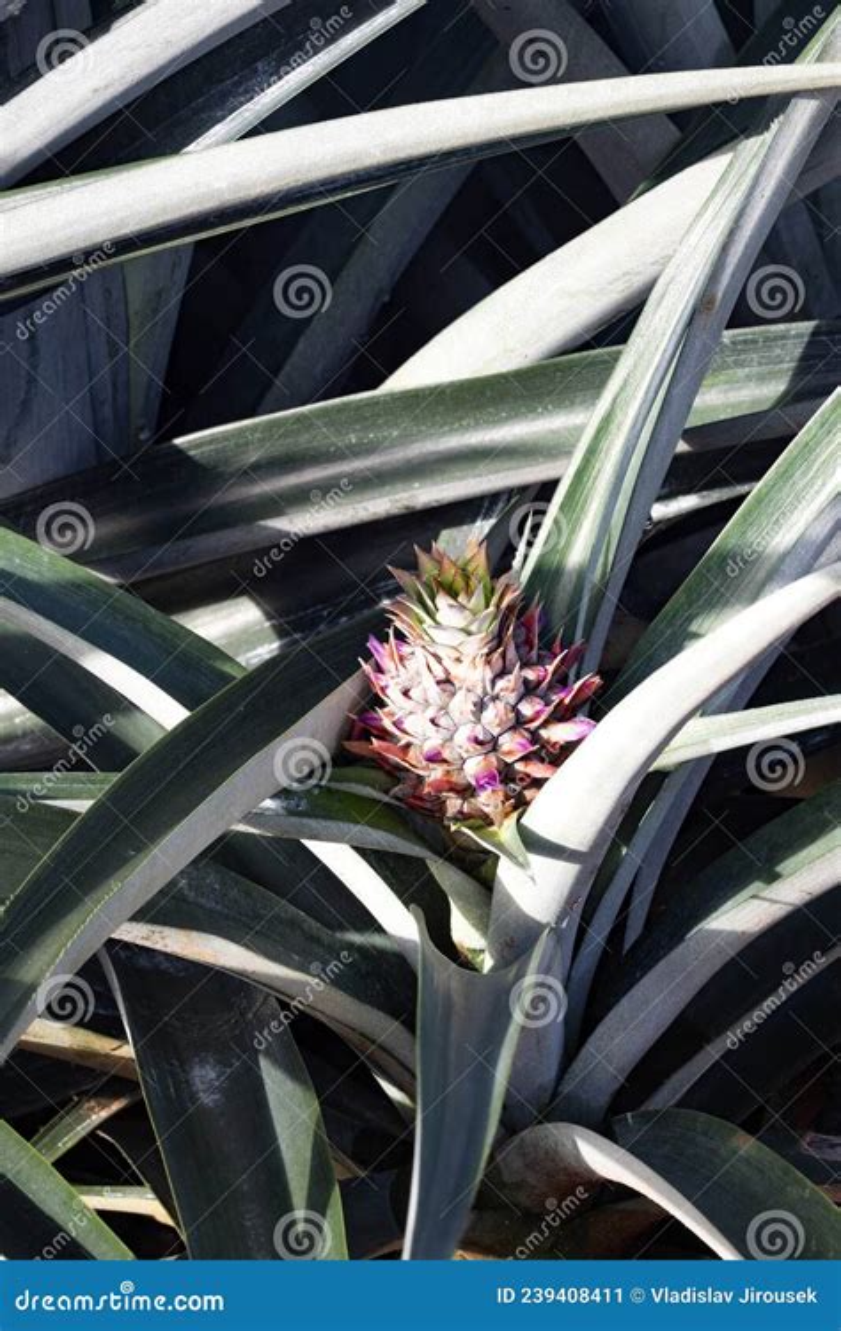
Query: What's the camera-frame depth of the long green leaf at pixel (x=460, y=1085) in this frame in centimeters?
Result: Roughly 94.5 centimetres.
